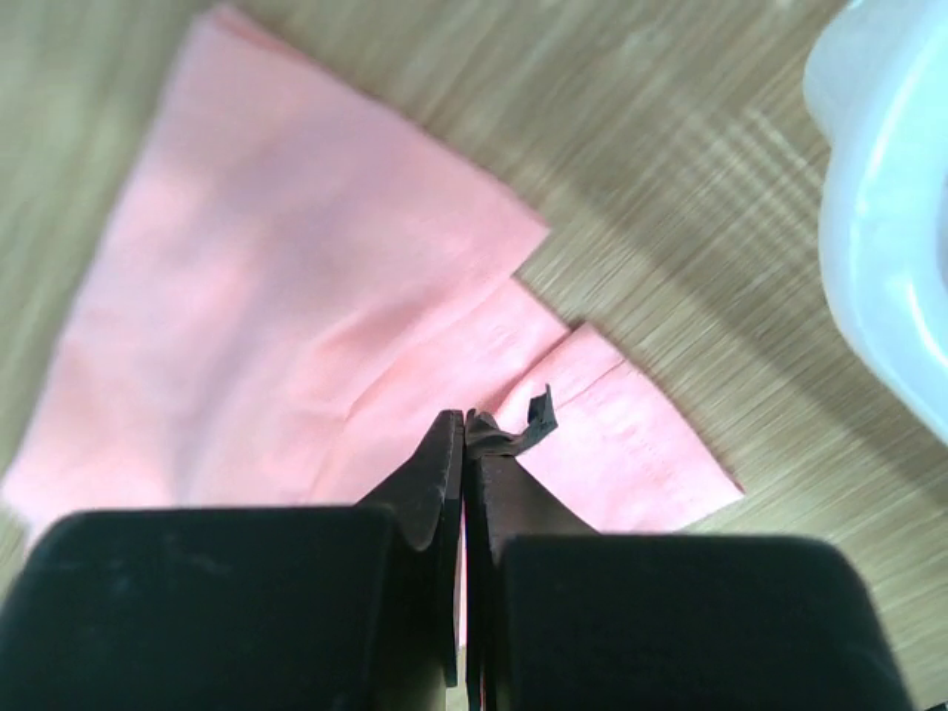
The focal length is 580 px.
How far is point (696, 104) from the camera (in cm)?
16.2
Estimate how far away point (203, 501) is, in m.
0.250
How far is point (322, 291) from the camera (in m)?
0.196
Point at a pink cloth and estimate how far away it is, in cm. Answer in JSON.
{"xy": [301, 289], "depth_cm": 19.5}
